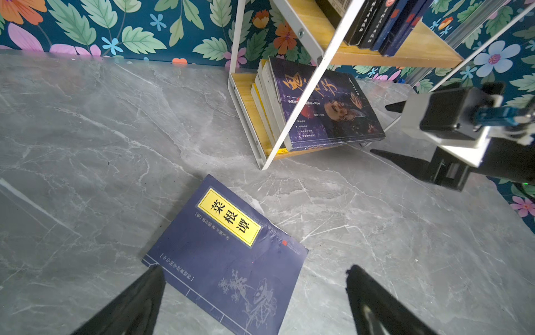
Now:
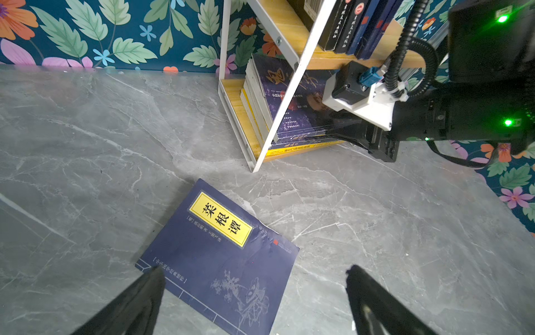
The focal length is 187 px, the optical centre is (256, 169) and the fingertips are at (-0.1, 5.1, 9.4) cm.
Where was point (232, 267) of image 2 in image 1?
[240, 267]
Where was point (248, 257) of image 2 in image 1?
[256, 257]
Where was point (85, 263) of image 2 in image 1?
[91, 257]
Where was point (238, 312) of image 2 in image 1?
[245, 313]
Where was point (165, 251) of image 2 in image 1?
[172, 248]
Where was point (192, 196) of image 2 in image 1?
[201, 192]
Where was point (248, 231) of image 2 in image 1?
[257, 230]
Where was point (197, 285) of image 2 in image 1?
[204, 283]
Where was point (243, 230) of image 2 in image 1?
[251, 229]
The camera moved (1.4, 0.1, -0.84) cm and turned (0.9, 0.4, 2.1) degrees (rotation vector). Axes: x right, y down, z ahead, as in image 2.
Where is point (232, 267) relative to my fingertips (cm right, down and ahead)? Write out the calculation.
Same point in image 1: (240, 267)
Lens distortion: small
Corrected for the turn = (240, 267) rotated by (-0.9, -0.4, -2.1) degrees = (242, 271)
Shift in x = 242 - 232 = 10 px
Pixels from centre = 242 - 256 = -14 px
Depth = (focal length * move right - pixels from centre * move ahead) / shift = (187 * 1.4 - (-14) * (-0.84)) / 10 = (261.8 - 11.76) / 10 = 250.04 / 10 = 25.0 cm
Right of the camera: about -3.3 cm
Down from the camera: about 12.2 cm
Offset = (right, down, depth) - fingertips = (-3.3, 12.2, 25.0) - (-0.1, 5.1, 9.4) = (-3.2, 7.1, 15.6) cm
Between the fingers? no
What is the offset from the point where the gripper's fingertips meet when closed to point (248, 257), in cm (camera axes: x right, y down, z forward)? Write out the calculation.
Same point in image 1: (256, 257)
Lens distortion: small
Corrected for the turn = (256, 257) rotated by (-0.9, -0.4, -2.1) degrees = (258, 261)
Shift in x = 258 - 248 = 10 px
Pixels from centre = 258 - 256 = 2 px
Depth = (focal length * move right - pixels from centre * move ahead) / shift = (187 * 1.4 - 2 * (-0.84)) / 10 = (261.8 - (-1.68)) / 10 = 263.48 / 10 = 26.3 cm
Right of the camera: about -1.1 cm
Down from the camera: about 11.6 cm
Offset = (right, down, depth) - fingertips = (-1.1, 11.6, 26.3) - (-0.1, 5.1, 9.4) = (-1.0, 6.5, 16.9) cm
Between the fingers? no
